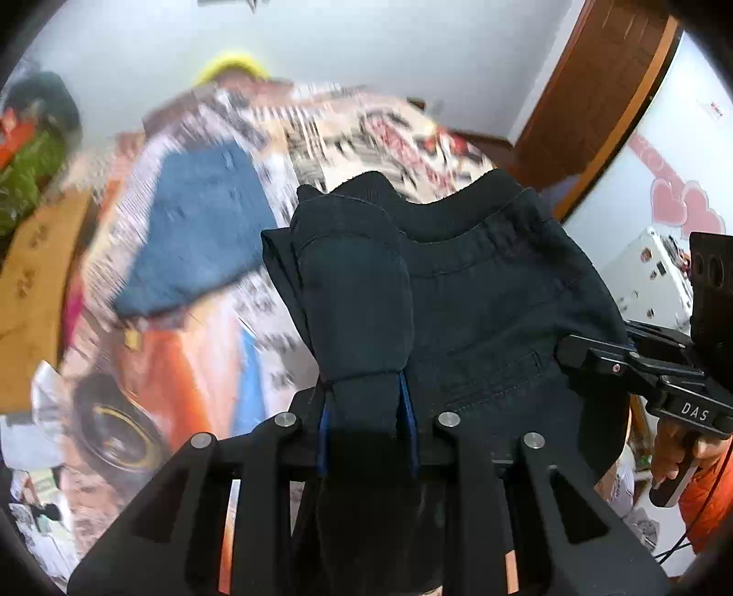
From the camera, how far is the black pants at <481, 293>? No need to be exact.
6 inches
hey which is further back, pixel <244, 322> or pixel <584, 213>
pixel <584, 213>
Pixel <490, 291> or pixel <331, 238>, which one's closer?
pixel <331, 238>
